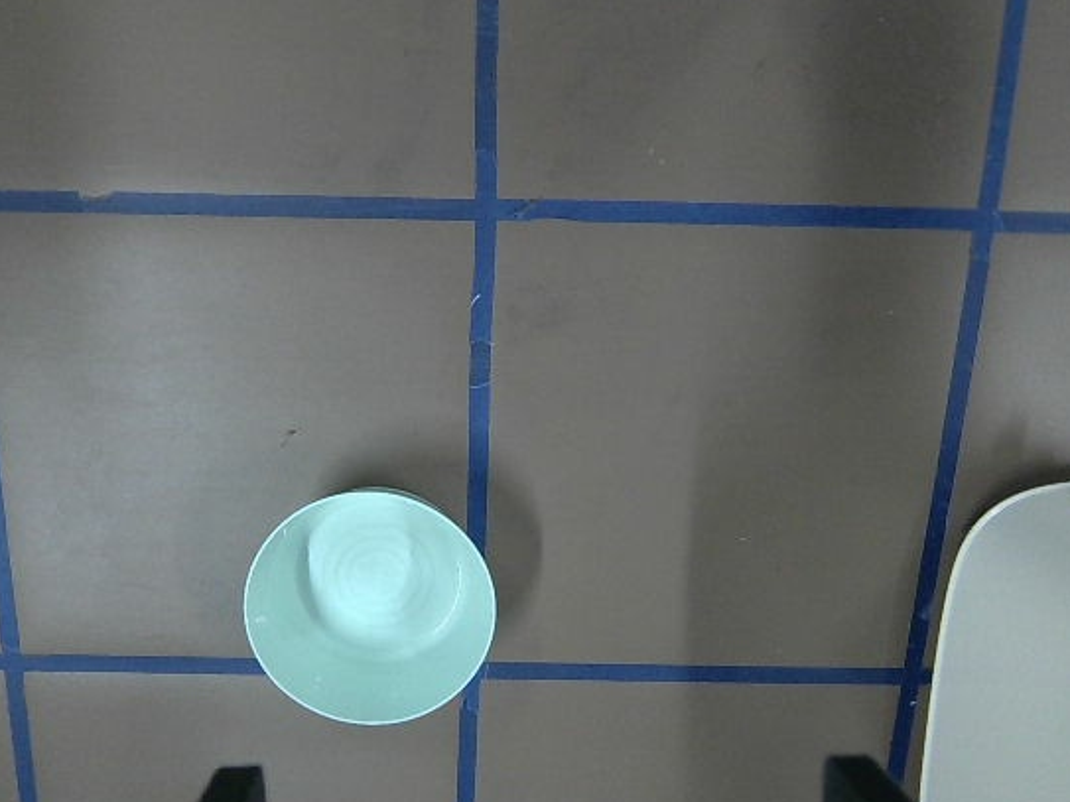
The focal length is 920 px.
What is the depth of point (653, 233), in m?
0.429
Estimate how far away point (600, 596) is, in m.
0.475
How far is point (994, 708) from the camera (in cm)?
48.1
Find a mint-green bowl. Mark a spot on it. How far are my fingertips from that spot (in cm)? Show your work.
Where the fingertips would meet: at (538, 781), depth: about 16.0 cm
Mint-green bowl: at (369, 594), depth: about 47.2 cm
Ahead = object depth - fingertip depth = 47.2 - 16.0 = 31.2 cm
Right of the fingertips: about -6.4 cm
Down from the fingertips: about 1.6 cm
Straight-line distance = sqrt(ahead^2 + right^2 + down^2) = sqrt(31.2^2 + (-6.4)^2 + 1.6^2) = 31.9 cm
